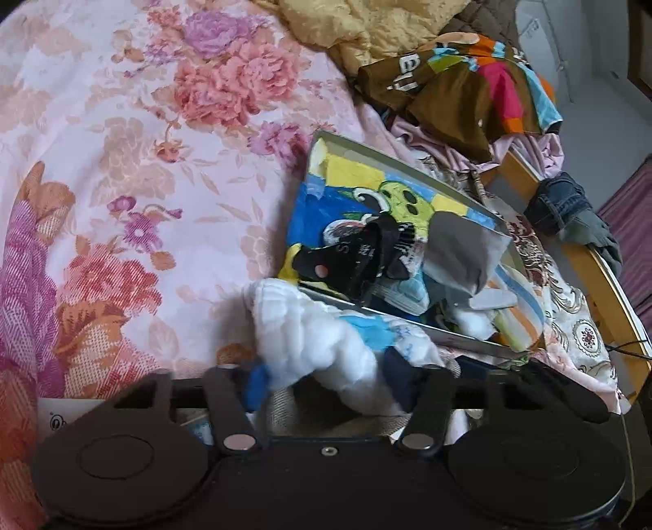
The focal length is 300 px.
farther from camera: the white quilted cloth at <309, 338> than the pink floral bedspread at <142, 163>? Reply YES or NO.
NO
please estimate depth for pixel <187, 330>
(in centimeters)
16.5 cm
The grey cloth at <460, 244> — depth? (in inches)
9.7 in
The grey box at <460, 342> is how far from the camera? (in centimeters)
28.4 cm
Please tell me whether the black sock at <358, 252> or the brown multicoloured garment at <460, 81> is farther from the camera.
the brown multicoloured garment
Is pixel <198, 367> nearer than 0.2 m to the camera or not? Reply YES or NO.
YES
